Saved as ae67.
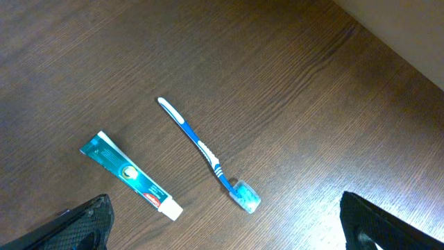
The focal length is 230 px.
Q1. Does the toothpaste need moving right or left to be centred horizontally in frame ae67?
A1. right

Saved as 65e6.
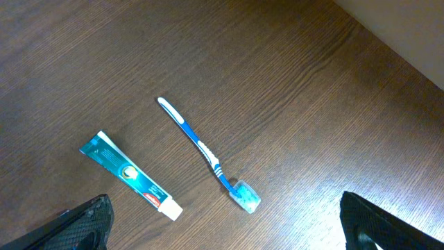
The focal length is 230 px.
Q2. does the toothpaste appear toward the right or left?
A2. left

